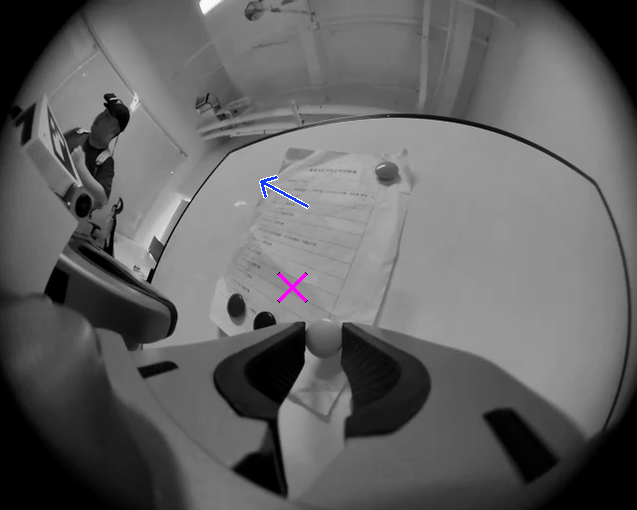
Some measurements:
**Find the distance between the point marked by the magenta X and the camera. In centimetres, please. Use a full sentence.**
The point marked by the magenta X sits about 15.2cm away.

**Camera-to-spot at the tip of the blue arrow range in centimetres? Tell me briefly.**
Maybe 27.2cm.

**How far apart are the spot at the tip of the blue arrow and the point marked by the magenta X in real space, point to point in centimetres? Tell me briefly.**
About 23.2cm, straight-line.

